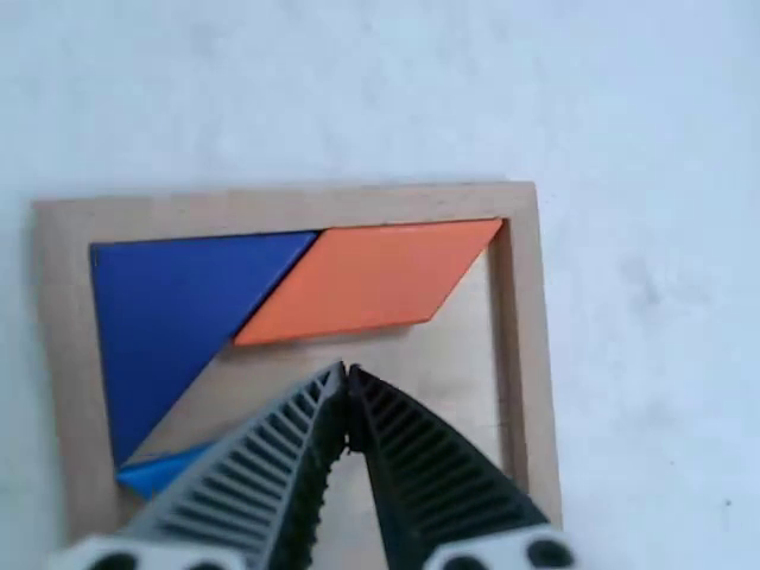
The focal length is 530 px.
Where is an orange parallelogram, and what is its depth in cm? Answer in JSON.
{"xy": [369, 279], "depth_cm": 13.3}
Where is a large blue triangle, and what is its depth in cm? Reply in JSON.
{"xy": [168, 309], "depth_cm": 12.0}
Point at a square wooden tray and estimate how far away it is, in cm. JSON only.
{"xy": [286, 202], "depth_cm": 12.9}
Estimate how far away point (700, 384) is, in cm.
18.3
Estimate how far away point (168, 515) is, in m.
0.080
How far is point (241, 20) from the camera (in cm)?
13.6
